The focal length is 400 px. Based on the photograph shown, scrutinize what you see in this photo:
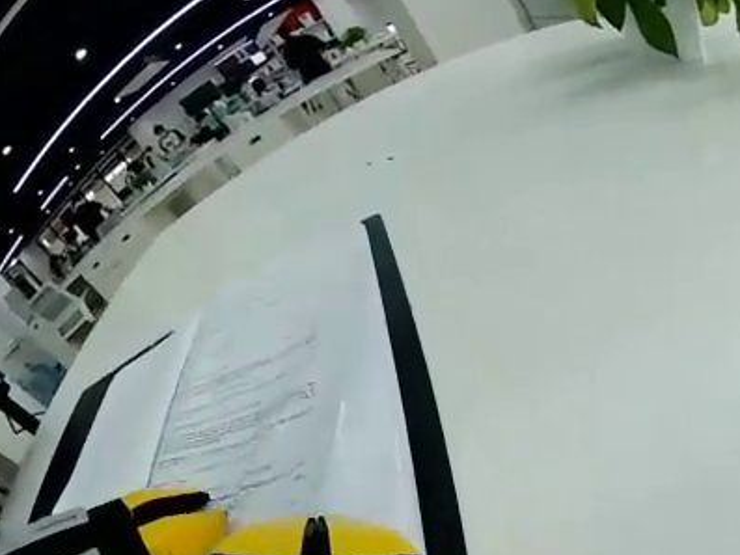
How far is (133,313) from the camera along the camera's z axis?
1.906ft

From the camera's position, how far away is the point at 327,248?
347 mm

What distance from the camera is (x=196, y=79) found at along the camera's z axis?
5.480 metres

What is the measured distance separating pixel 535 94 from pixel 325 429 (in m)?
0.479

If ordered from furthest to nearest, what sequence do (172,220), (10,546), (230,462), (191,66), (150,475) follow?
(191,66)
(172,220)
(150,475)
(230,462)
(10,546)

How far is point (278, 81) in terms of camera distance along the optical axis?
4274 millimetres

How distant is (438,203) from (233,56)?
5146mm

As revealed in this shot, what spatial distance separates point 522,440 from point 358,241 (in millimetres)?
223

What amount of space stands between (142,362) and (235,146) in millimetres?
2113

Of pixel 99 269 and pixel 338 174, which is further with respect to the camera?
pixel 99 269

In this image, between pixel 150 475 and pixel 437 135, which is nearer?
pixel 150 475

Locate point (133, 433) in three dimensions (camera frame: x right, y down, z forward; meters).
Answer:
(-0.204, 0.130, 0.276)

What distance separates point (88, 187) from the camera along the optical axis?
4622 mm

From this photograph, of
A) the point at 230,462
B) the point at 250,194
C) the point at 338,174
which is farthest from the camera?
the point at 250,194

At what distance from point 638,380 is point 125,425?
0.388m

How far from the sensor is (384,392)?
0.186 m

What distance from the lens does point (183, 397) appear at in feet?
0.892

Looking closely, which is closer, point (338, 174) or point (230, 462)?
point (230, 462)

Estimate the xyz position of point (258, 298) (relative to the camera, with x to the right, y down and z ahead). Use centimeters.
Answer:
(-9.8, 1.8, 33.6)

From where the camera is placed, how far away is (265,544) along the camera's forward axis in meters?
0.077

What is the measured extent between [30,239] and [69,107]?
79.34 inches

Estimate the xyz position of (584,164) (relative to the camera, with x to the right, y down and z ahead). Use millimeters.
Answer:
(171, -95, 272)

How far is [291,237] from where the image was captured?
0.436 m
